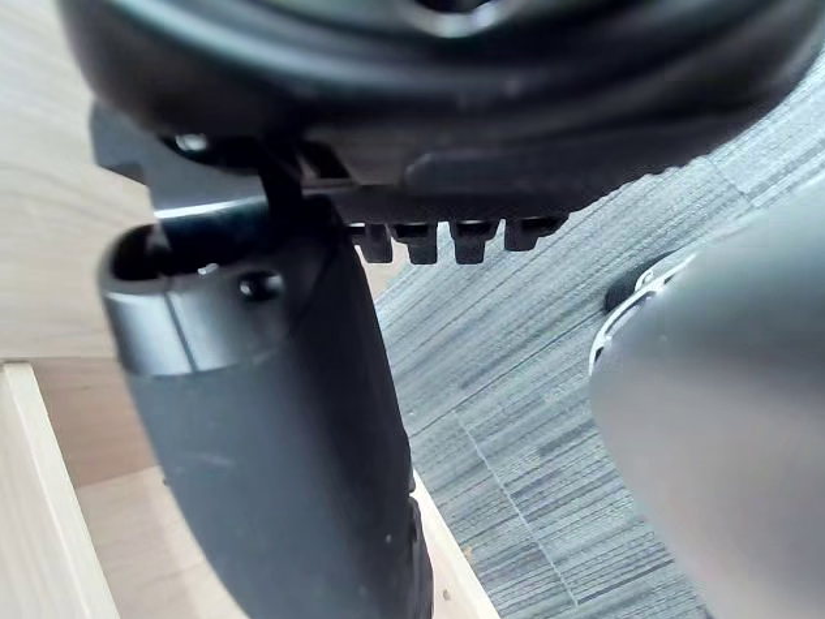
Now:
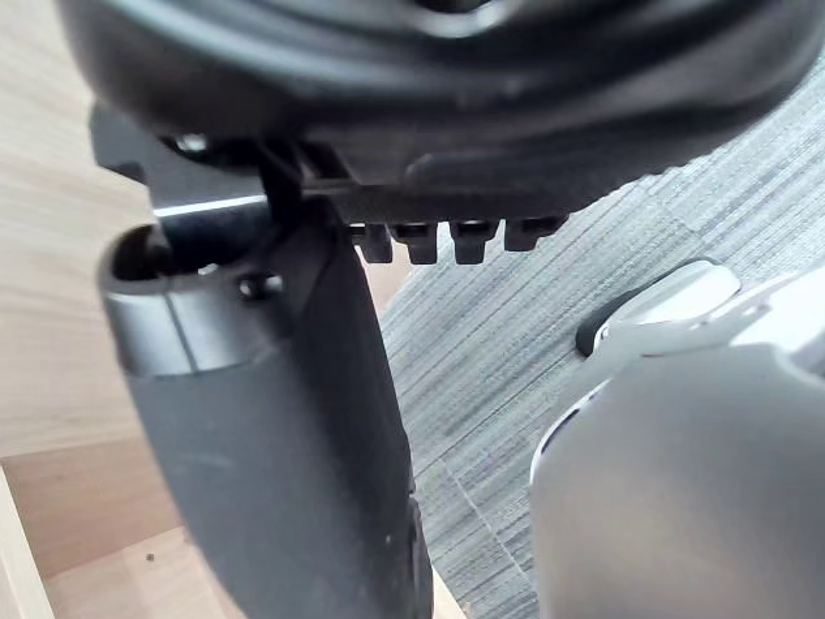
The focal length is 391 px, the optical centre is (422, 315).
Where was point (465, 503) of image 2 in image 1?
[475, 454]
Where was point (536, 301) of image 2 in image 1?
[566, 259]
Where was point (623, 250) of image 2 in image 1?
[666, 209]
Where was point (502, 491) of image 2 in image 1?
[513, 446]
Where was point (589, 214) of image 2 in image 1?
hidden
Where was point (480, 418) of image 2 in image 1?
[497, 373]
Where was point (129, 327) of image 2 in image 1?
on the gripper
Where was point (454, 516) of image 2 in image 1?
[462, 466]
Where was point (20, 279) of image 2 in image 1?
[55, 168]
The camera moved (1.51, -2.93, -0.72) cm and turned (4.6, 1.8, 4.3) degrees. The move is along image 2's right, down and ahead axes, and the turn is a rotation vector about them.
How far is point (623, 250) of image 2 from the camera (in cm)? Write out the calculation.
Match in image 1: (666, 209)
Lens distortion: small
With the camera's turn undone = (666, 209) rotated by (-4.6, -1.8, -4.3) degrees = (638, 227)
Parallax in y = 227 - 250 = -23 px
Pixels from centre = 227 - 315 = -88 px
Depth = (focal length · move down - pixels from centre · move ahead) / parallax = (391 · (-2.93) - (-88) · (-0.72)) / (-23) = (-1145.63 - 63.36) / (-23) = -1208.99 / (-23) = 52.6 cm
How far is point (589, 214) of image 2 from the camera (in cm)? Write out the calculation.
Match in image 1: hidden, so can't triangulate
Depth by eye ≈ 54.8 cm
